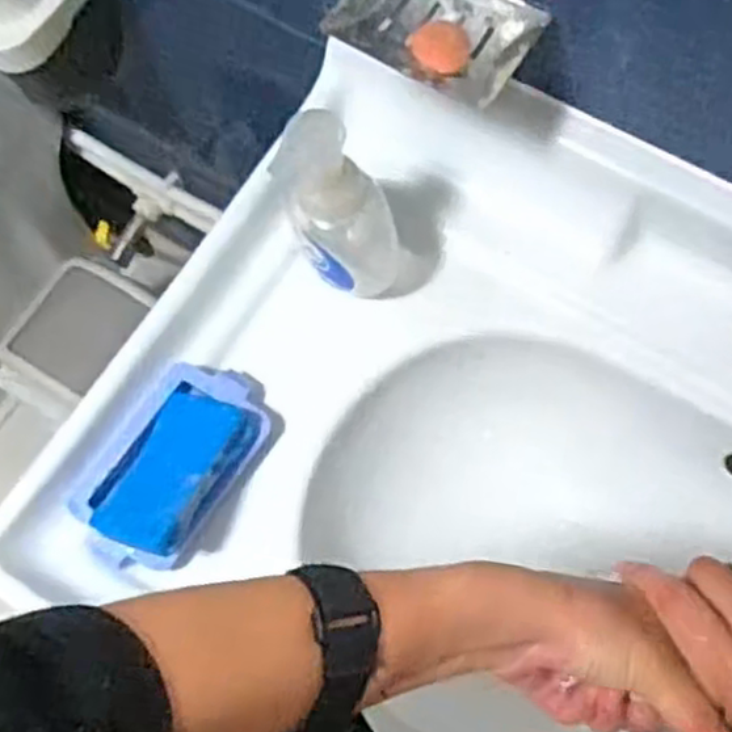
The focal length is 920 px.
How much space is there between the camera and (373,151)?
68.2 cm

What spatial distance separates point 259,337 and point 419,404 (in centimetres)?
12.7

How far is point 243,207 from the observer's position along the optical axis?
65.2 centimetres

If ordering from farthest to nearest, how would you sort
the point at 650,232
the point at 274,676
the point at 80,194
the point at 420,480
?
the point at 80,194 > the point at 420,480 > the point at 650,232 > the point at 274,676

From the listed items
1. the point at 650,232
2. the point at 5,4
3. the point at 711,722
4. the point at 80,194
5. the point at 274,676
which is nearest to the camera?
the point at 274,676

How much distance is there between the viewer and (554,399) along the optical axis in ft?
2.278

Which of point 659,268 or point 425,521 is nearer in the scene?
point 659,268

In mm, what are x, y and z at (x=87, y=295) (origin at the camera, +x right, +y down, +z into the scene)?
(-346, -87, 1204)

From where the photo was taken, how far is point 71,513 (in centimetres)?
61.4

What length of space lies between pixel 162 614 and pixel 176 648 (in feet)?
0.044

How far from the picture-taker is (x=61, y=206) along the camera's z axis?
131.7 centimetres

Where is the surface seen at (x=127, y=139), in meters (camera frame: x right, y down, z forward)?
(-0.305, -0.293, 1.247)

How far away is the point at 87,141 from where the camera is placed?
1.278 m

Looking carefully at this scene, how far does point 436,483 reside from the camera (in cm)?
71.4

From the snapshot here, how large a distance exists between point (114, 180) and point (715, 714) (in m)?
1.165

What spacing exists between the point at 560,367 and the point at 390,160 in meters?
0.199

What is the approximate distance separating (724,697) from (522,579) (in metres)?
0.103

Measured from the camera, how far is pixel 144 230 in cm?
132.0

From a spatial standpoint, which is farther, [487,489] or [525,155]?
[487,489]

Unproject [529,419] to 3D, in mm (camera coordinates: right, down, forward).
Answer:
(128, 42, 704)

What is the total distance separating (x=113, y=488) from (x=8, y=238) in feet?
2.561

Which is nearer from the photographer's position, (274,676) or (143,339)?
(274,676)

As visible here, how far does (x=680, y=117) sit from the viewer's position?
1.896 feet
